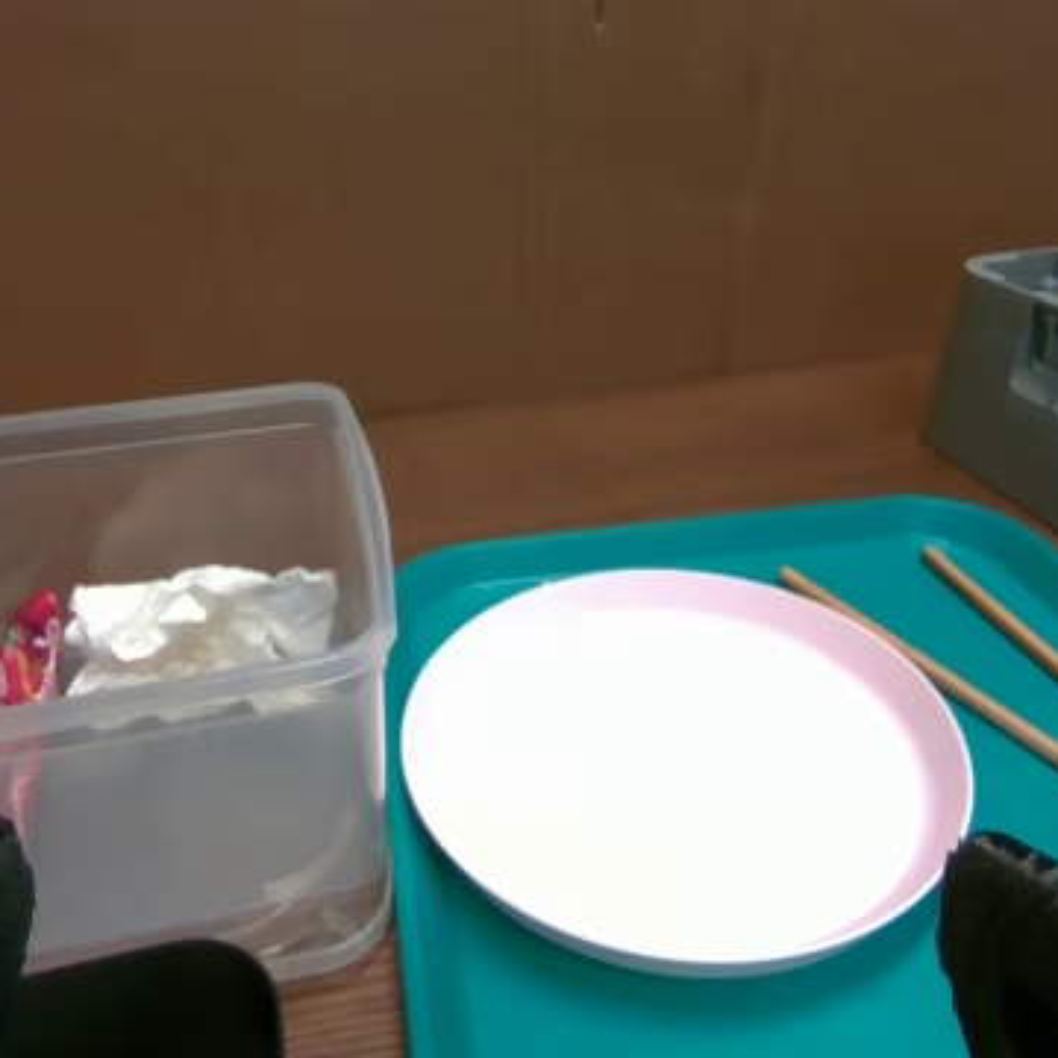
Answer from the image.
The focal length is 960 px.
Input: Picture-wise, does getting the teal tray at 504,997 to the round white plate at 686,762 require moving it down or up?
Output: Up.
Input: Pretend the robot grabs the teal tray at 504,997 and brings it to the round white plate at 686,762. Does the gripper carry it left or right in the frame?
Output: Right.
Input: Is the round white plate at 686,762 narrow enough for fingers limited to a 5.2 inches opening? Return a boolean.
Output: False
